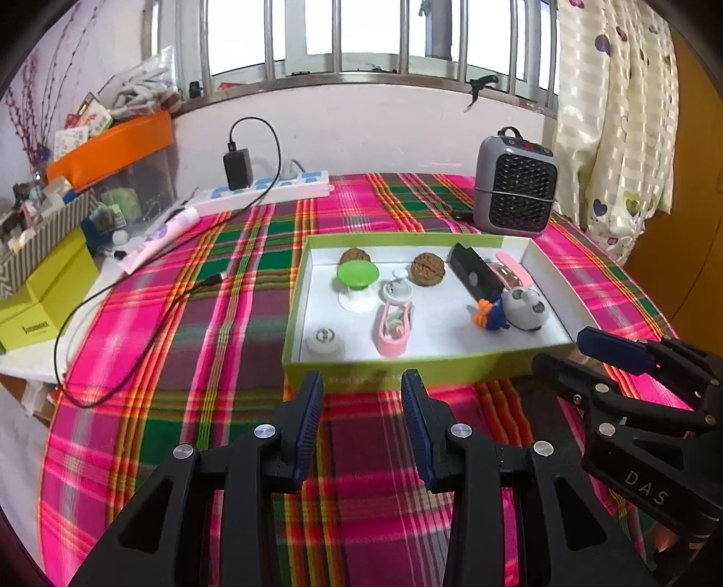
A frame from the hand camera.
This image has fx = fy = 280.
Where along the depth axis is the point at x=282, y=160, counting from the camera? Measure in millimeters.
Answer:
518 mm.
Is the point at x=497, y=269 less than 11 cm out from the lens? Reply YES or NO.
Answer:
NO.
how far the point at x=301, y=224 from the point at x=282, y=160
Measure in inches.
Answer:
11.2 in.
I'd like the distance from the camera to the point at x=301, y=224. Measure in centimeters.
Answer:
34.2 cm.
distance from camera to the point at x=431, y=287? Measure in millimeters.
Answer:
249 mm.
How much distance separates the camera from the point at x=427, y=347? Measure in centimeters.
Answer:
20.1 cm.
